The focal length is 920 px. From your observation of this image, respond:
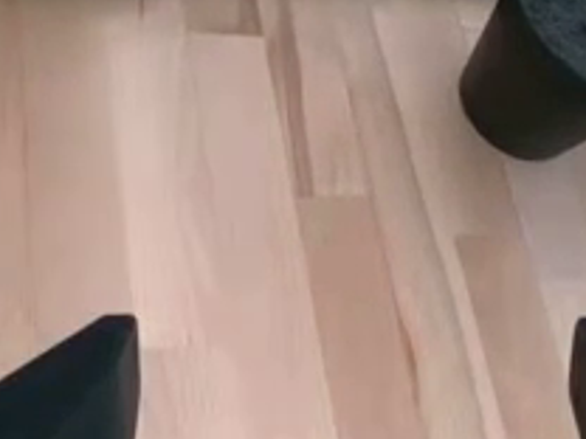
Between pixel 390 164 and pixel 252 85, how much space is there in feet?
0.31

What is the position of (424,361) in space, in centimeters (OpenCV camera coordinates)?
(7.0, 7.6, 48.7)

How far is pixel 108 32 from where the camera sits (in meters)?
0.52

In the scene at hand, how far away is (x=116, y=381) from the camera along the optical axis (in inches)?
3.74

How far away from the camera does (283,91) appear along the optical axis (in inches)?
21.17

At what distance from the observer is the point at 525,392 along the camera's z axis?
1.640 ft

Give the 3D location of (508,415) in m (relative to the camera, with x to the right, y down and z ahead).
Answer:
(0.116, 0.106, 0.490)

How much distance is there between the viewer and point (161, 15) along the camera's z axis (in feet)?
1.75

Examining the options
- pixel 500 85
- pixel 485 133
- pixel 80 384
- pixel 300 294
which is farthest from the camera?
pixel 485 133

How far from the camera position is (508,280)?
53.0 centimetres

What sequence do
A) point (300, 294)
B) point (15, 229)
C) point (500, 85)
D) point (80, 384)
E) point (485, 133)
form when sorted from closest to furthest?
point (80, 384) < point (15, 229) < point (300, 294) < point (500, 85) < point (485, 133)

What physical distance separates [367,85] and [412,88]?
1.25 inches

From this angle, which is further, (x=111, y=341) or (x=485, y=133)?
(x=485, y=133)

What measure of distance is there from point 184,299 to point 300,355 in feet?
0.22

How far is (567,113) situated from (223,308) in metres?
0.23

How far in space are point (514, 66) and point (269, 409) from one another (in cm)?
23.7

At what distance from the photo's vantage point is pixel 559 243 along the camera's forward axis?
0.56 m

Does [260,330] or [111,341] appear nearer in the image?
[111,341]

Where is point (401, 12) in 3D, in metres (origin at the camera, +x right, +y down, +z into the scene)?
(0.072, -0.138, 0.601)

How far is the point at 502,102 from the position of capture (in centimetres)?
53.8

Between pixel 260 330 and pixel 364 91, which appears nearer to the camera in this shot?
pixel 260 330

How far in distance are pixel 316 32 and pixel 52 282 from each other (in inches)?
9.40

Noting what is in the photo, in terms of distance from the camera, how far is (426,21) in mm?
605
